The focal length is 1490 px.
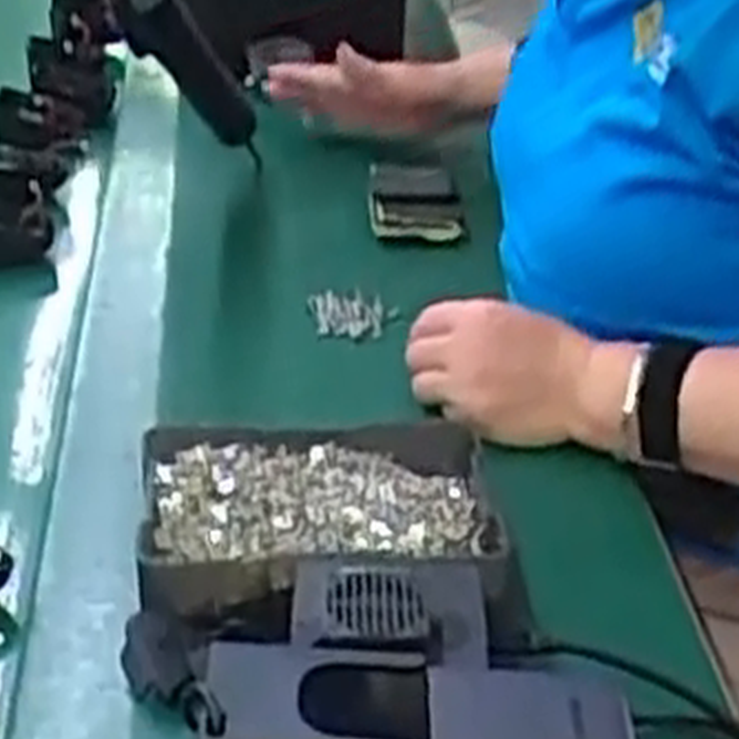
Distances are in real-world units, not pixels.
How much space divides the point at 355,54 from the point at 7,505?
1.428 ft

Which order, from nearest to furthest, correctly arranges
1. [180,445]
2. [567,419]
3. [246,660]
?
[246,660], [180,445], [567,419]

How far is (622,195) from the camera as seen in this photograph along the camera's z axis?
75.9 cm

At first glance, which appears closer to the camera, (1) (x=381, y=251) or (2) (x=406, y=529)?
(2) (x=406, y=529)

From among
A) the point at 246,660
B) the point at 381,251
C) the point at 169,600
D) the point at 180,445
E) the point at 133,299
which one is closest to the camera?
the point at 246,660

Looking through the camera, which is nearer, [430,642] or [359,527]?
[430,642]

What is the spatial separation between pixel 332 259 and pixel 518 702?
56.1 centimetres

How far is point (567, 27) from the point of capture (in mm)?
822

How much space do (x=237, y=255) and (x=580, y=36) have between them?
0.30 metres

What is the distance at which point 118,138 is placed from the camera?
3.839 ft

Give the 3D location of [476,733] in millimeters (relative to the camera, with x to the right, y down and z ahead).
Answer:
(38, 128, 518)

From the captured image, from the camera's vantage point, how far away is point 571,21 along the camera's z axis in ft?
2.69

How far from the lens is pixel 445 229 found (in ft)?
3.45

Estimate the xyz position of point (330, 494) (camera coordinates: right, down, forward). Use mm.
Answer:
(-18, 58, 690)

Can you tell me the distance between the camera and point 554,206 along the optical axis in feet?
2.55

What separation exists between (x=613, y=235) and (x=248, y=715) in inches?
13.78

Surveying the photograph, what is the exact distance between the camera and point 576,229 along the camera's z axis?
77.0cm

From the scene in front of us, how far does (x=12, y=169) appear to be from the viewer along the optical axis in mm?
1049

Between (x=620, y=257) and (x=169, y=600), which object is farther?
(x=620, y=257)

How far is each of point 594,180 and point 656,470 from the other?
0.496 ft

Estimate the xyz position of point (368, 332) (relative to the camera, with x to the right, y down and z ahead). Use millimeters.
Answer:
(-1, -22, 910)

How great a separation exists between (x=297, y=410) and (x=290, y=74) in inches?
15.31

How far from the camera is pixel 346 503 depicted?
68.0 centimetres
